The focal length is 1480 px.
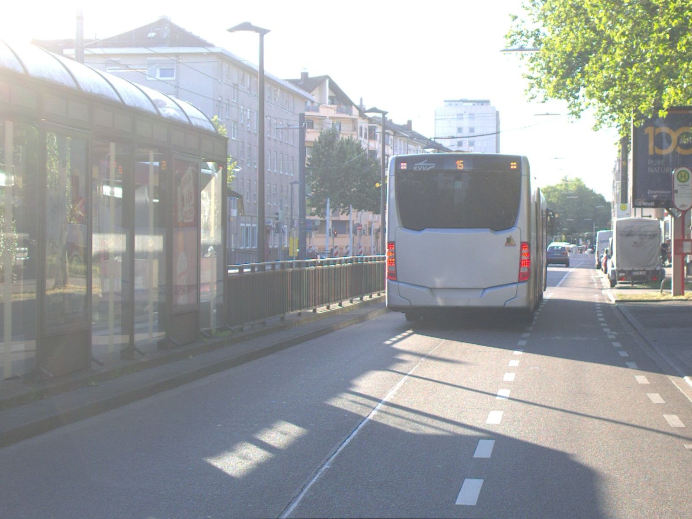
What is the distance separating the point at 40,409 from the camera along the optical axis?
467 inches

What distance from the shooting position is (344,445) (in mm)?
11143

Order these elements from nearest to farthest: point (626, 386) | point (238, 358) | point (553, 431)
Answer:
point (553, 431) → point (626, 386) → point (238, 358)

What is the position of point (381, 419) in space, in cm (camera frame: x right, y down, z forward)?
(31, 139, 1290)

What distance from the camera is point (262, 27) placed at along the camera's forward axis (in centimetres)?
2247

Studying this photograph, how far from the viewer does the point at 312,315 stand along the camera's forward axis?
2495 cm

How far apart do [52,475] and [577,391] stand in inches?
297

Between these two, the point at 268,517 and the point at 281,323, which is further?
the point at 281,323

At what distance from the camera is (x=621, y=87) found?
4098 cm

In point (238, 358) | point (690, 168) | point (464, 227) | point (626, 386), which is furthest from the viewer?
point (690, 168)

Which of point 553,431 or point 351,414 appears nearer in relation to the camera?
point 553,431

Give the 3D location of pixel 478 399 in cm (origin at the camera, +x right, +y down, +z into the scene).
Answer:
(131, 138, 1465)

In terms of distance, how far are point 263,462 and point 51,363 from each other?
3398mm

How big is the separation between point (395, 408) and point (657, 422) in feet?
8.18

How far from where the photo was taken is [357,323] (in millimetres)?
25988

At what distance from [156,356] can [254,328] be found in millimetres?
4791

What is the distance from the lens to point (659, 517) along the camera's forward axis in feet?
27.4

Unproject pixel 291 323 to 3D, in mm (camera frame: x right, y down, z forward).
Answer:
(-841, 980, 22882)

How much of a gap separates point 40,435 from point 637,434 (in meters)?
4.78

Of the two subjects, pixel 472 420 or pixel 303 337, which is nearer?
pixel 472 420

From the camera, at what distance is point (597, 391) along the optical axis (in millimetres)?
15572

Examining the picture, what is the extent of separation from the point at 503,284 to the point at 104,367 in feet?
37.7

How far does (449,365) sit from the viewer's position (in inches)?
741
